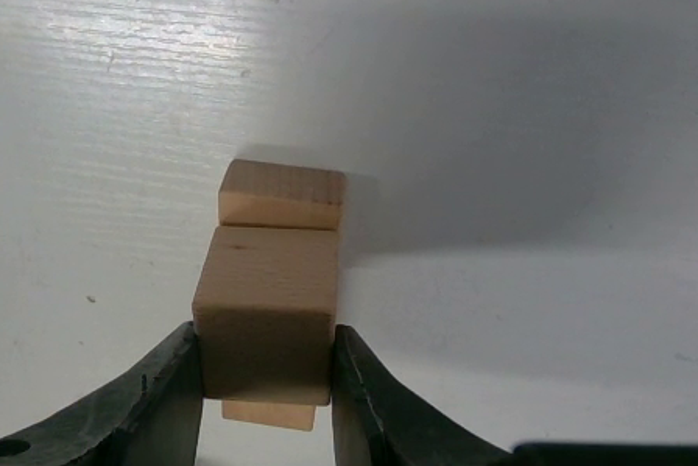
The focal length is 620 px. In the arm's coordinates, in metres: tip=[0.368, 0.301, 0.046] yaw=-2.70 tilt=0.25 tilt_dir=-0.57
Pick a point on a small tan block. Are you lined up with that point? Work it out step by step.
Small tan block: pixel (262, 195)
Where the gripper would land: (268, 339)
Error right in the picture: about -0.003 m
Error up in the picture: about 0.030 m
Picture right, in the arm's axes = (cos(yaw), sin(yaw)) = (cos(-2.70), sin(-2.70)) = (-0.904, -0.427)
Picture up, in the arm's axes = (-sin(yaw), cos(yaw)) = (0.427, -0.904)
Move = error right * picture right + error up * picture up = -0.003 * (-0.904, -0.427) + 0.030 * (0.427, -0.904) = (0.016, -0.026) m
Goal = tip + move = (0.368, 0.301) + (0.016, -0.026) = (0.384, 0.275) m
Distance to move = sqrt(0.016^2 + (-0.026)^2) = 0.031 m
Lined up (within 0.02 m)? 0.031 >= 0.02, so no
